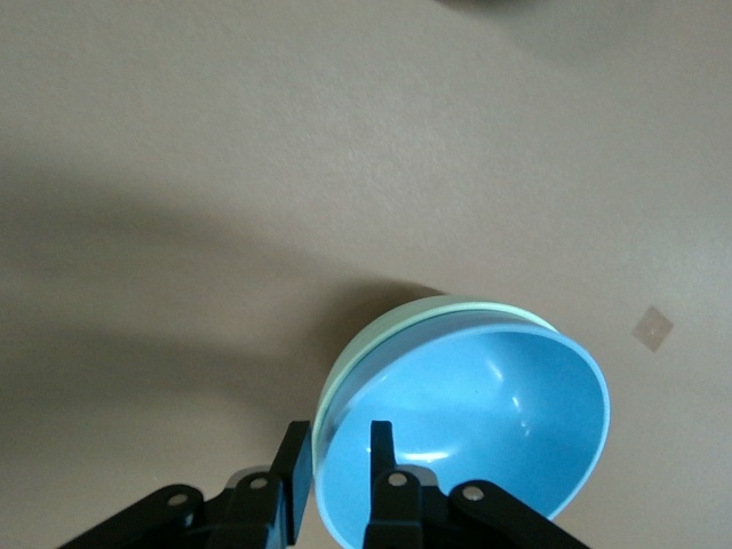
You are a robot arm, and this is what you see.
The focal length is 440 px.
I need to know which is nearer the camera, the green bowl near (343, 388) or point (413, 113). Return JSON. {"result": "green bowl near (343, 388)"}
please estimate depth for point (679, 287)
Report lengths in cm. No need to be exact. Return JSON. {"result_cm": 30}
Depth-wise, point (470, 474) or point (422, 523): which comes first? Return JSON. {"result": "point (422, 523)"}
What's the z-distance of point (351, 280) from the camera (cm)? No need to be exact. Return JSON. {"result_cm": 23}
I'm checking: point (246, 372) further than 50cm from the camera? Return JSON. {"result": false}
Depth of point (400, 312) from the viewer (cm)? No need to be exact. Return JSON. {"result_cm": 20}
Estimate the distance that separates point (679, 287) and the green bowl near (343, 388). Report lengths in cm. No need to be exact. Return JSON. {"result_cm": 25}
How far are point (400, 312) and point (351, 280) from each other (cm)? No need to be exact. Return JSON. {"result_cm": 4}
